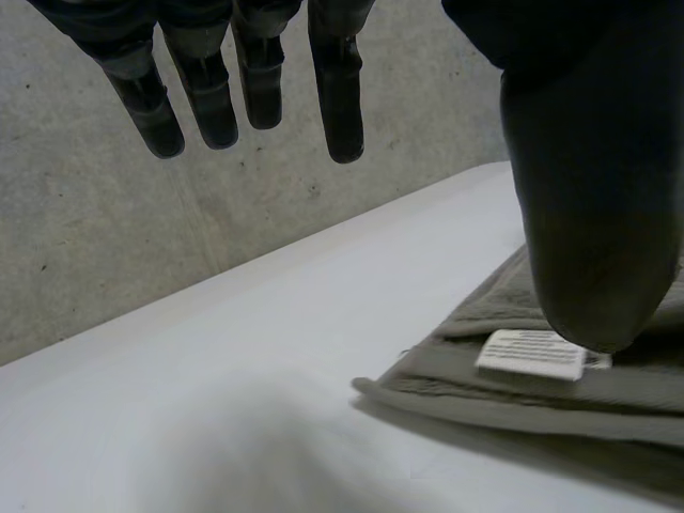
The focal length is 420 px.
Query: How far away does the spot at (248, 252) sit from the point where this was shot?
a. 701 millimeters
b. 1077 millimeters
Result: a
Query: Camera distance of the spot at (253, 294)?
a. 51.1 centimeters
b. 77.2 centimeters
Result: a
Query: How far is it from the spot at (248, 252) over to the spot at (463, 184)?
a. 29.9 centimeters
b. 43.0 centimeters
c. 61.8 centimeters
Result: b
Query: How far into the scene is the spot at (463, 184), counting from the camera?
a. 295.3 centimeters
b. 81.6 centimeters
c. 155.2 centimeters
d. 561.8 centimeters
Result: b
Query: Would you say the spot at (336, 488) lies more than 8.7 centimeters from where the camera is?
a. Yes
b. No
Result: a
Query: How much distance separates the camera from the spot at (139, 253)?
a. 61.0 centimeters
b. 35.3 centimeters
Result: a
